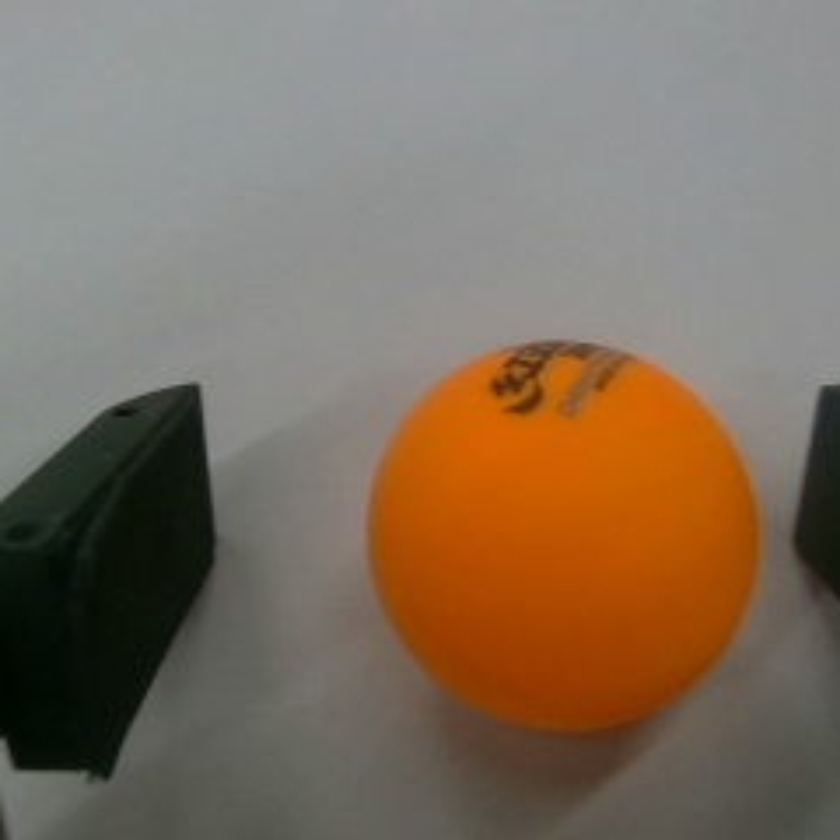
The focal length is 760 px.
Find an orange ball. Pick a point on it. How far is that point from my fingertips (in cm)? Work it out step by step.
Where the fingertips would meet: pixel (495, 433), depth ≈ 11.2 cm
Orange ball: pixel (565, 516), depth ≈ 6.7 cm
Forward = object depth - fingertip depth = 6.7 - 11.2 = -4.5 cm
Right of the fingertips ≈ 0.2 cm
Down from the fingertips ≈ 0.7 cm
Distance = √(forward² + right² + down²) = √((-4.5)² + 0.2² + 0.7²) = 4.6 cm
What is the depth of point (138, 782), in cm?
9.0
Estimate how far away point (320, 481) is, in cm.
10.7
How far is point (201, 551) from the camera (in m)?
0.10
